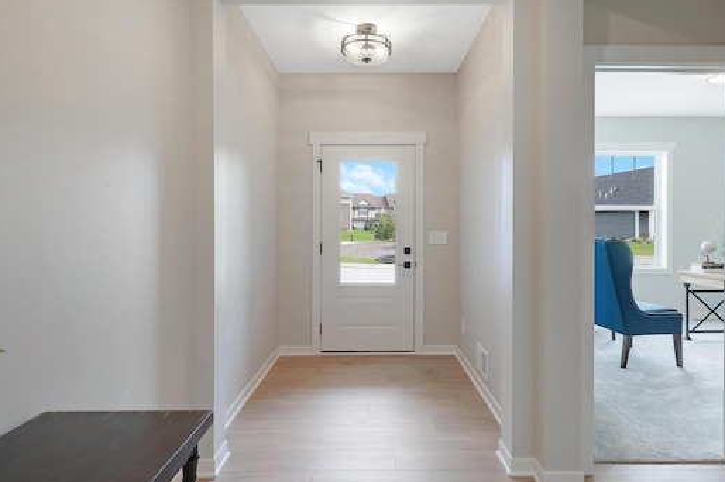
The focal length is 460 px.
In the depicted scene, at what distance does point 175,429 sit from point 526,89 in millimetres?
2044

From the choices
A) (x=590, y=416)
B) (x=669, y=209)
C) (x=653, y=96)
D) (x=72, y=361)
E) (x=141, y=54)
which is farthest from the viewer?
(x=669, y=209)

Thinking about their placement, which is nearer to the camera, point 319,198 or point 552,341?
point 552,341

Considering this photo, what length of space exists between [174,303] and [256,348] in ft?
5.33

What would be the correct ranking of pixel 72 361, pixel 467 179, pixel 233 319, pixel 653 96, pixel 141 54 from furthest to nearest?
pixel 653 96, pixel 467 179, pixel 233 319, pixel 141 54, pixel 72 361

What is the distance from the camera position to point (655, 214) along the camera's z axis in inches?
233

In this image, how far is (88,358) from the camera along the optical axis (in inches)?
61.3

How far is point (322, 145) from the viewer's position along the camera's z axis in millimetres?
4378

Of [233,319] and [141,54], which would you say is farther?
[233,319]

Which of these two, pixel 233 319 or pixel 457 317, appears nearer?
pixel 233 319

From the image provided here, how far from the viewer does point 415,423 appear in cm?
288

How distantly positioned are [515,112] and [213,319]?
1805mm

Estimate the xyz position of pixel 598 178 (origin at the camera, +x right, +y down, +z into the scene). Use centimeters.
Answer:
(317, -84, 607)

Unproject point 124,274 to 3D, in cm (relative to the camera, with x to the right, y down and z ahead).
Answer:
(-87, 12, 175)

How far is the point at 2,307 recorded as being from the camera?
120cm

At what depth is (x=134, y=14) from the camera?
70.3 inches

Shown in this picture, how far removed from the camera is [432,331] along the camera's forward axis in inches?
174

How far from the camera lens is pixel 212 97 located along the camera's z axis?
229cm

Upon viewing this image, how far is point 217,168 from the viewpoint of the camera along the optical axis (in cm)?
235

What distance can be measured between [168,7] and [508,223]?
73.8 inches

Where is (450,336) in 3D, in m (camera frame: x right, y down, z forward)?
(0.85, 0.91, 4.42)

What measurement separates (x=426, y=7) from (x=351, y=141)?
155cm

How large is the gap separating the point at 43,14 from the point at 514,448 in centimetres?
253
